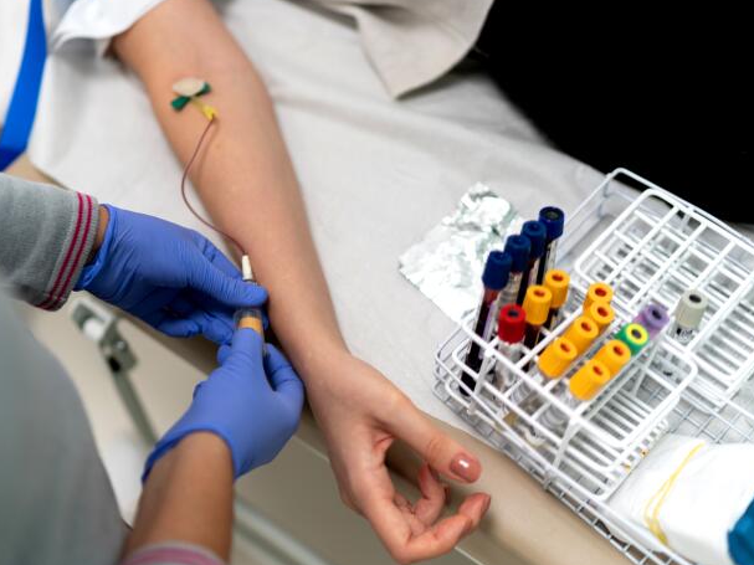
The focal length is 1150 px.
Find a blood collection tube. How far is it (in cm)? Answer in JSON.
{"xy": [486, 312], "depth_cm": 74.0}
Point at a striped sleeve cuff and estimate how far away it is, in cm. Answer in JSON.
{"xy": [72, 252], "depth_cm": 82.0}
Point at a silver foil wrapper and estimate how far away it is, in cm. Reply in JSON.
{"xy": [460, 250], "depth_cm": 86.0}
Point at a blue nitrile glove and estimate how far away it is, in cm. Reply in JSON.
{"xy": [169, 277], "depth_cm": 83.1}
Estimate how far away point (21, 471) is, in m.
0.55
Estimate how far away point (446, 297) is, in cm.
84.2
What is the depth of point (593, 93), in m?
0.87
